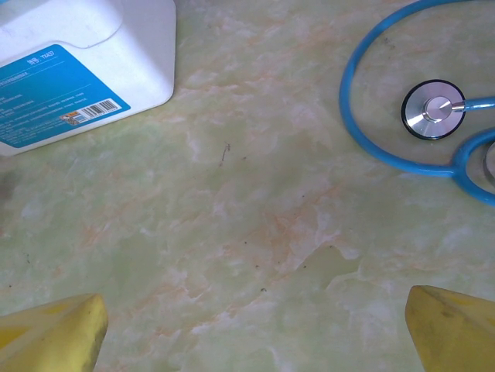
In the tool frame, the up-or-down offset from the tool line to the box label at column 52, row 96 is 26mm up.
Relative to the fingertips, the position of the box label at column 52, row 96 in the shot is higher.
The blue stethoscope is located 214mm from the end effector's fingertips.
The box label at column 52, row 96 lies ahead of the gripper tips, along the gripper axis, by 257mm.
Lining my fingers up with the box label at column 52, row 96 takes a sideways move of 211mm to the left.
